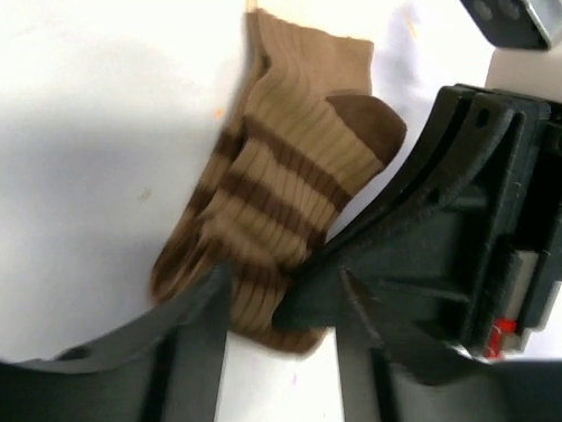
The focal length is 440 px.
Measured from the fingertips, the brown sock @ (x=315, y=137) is 2.7 inches away.
